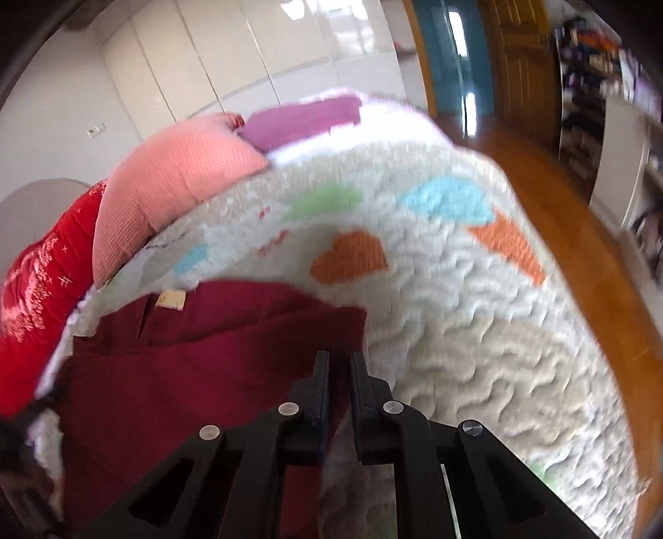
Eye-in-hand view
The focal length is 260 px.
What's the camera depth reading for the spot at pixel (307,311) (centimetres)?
15.4
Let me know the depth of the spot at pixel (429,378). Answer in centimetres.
13.0
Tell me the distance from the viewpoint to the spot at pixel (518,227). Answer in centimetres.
19.5
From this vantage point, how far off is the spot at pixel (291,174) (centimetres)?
35.8
